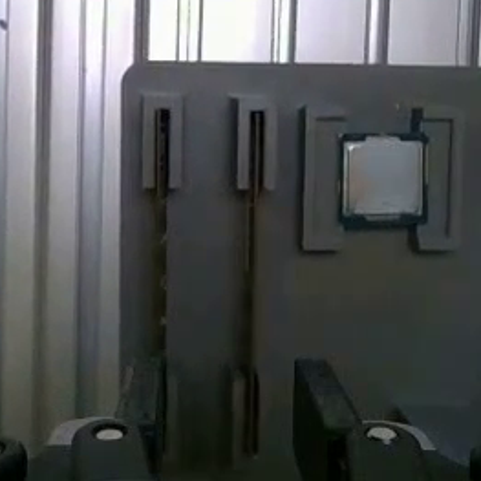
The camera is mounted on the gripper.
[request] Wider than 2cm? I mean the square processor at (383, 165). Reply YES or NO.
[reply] YES
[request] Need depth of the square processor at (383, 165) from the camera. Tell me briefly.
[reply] 28.5cm.
